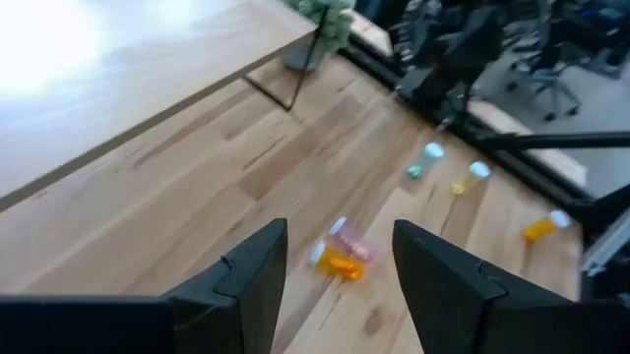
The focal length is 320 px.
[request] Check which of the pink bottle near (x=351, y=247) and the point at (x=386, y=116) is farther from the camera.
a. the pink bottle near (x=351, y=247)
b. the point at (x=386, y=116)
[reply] b
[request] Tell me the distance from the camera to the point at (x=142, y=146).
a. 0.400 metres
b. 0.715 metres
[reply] a
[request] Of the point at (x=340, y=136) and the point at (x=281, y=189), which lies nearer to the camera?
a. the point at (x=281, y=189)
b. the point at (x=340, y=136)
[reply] a
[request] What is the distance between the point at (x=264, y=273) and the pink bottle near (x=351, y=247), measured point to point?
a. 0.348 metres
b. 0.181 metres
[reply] a
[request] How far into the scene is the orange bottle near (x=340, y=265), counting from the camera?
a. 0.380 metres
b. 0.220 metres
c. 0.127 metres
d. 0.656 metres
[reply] a
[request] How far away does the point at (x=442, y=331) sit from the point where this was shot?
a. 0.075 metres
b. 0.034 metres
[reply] a
